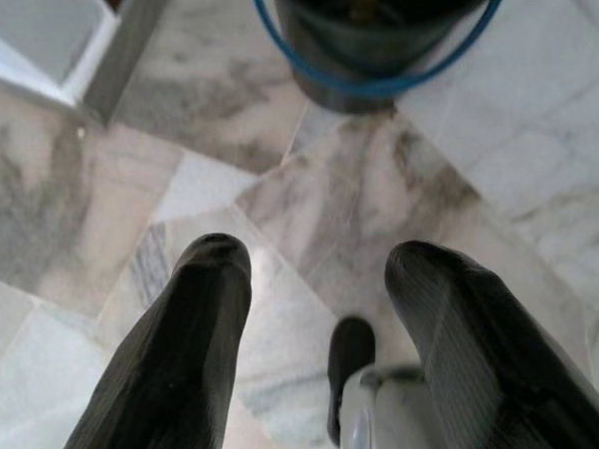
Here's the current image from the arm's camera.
please estimate depth for pixel x=461, y=130
Answer: about 68.9 centimeters
please estimate depth for pixel x=239, y=429
Answer: about 62.8 centimeters
please estimate depth for pixel x=536, y=325
Answer: about 6.4 centimeters
please estimate depth for pixel x=537, y=225
Answer: about 66.8 centimeters
please estimate depth for pixel x=473, y=143
Answer: about 68.6 centimeters
